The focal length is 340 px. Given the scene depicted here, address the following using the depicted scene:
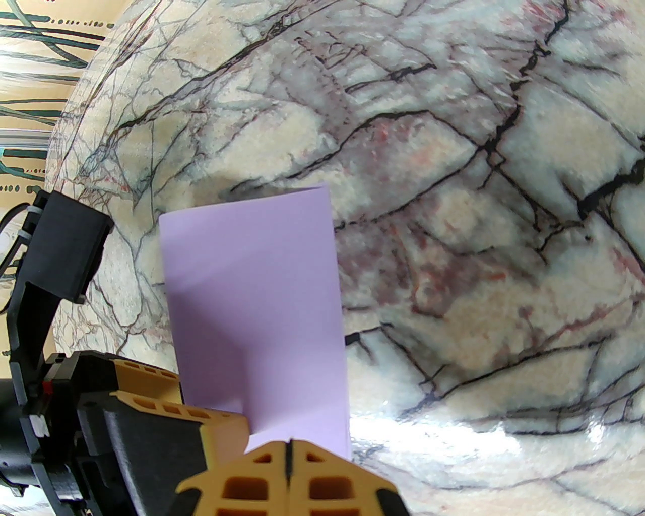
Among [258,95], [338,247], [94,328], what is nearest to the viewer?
[338,247]

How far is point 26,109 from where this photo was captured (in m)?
0.456

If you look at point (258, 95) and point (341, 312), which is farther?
point (258, 95)

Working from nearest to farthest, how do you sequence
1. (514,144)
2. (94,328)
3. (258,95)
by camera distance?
(514,144) → (258,95) → (94,328)

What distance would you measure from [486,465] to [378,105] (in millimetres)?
141

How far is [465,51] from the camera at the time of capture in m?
0.088

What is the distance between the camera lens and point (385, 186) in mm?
114

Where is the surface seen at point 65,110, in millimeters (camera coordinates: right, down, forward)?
(-405, -269, 449)

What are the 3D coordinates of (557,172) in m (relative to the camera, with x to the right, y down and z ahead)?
(0.081, -0.027, 0.075)

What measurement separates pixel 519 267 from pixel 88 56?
60.8cm

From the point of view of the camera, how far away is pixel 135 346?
0.252 meters

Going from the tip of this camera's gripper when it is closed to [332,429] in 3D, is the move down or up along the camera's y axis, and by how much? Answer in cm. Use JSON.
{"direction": "down", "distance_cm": 2.4}

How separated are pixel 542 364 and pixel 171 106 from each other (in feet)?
0.808

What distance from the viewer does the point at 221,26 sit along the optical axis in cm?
16.8

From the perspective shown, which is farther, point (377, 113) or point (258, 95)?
point (258, 95)

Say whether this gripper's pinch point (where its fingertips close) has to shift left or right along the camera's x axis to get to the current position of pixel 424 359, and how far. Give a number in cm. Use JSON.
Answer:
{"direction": "right", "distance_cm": 4.4}

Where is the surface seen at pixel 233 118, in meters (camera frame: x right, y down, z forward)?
(-0.030, -0.074, 0.162)

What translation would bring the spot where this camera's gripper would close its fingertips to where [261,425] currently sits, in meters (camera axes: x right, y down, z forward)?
(-0.017, 0.029, 0.057)

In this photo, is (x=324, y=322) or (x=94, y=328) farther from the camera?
(x=94, y=328)

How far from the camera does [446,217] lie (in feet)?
0.333

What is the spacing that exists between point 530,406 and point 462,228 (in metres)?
0.066

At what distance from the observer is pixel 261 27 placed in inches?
5.82

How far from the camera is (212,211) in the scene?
0.160 metres

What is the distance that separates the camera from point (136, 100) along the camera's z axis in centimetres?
24.0

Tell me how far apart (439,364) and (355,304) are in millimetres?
39

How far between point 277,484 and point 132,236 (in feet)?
0.742

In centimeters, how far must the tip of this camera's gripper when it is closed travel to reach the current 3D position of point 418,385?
4.8
